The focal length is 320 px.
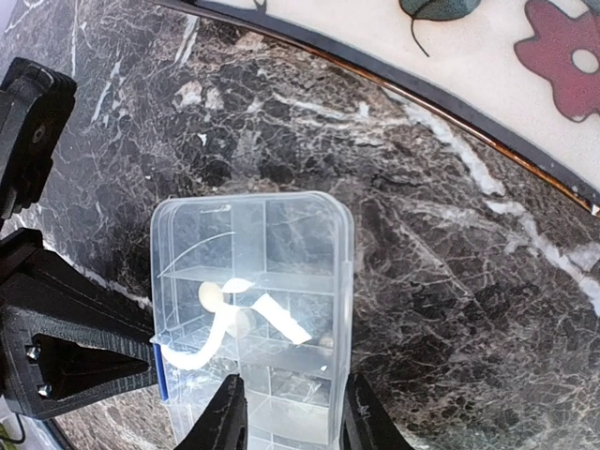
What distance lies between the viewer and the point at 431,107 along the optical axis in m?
0.07

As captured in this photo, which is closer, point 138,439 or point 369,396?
point 369,396

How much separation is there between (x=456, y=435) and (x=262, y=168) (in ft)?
0.38

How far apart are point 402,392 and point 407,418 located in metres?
0.01

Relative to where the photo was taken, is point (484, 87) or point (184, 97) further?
point (184, 97)

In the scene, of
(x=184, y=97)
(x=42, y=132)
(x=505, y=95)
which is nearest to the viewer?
(x=505, y=95)

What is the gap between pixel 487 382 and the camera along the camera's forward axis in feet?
0.27

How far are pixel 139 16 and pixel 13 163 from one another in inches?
4.50

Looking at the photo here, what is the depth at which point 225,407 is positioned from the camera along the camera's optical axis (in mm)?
73

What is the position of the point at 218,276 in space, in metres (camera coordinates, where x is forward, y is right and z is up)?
(0.104, -0.024, -0.017)

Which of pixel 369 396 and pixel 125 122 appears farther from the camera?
pixel 125 122

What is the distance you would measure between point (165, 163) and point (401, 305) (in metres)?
0.11

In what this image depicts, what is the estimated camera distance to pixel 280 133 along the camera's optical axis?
0.11 metres

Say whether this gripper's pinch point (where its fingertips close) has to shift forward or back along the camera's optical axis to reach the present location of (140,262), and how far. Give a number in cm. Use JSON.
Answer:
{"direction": "forward", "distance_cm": 4.6}

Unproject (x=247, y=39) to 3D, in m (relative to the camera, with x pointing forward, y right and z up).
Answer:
(0.110, -0.017, 0.072)

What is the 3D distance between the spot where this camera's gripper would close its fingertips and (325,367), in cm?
1.3

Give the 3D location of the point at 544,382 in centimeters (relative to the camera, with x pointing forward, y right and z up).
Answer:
(7.2, 8.1, -5.0)

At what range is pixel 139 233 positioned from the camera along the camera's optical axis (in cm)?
13.9

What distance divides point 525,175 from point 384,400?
0.277 feet

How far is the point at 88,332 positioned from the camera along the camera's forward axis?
98 millimetres

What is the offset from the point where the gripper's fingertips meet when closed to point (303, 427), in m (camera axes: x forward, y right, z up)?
(0.007, 0.004, -0.021)

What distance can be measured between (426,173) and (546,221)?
0.04 meters

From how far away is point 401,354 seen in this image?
9.3 cm

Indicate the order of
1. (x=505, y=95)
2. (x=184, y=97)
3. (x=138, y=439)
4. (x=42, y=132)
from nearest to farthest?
(x=505, y=95), (x=42, y=132), (x=184, y=97), (x=138, y=439)

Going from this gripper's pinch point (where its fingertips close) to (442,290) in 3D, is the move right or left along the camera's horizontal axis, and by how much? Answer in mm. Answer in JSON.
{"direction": "right", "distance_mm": 44}

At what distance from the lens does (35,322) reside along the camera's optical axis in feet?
0.28

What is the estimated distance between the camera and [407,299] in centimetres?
9.2
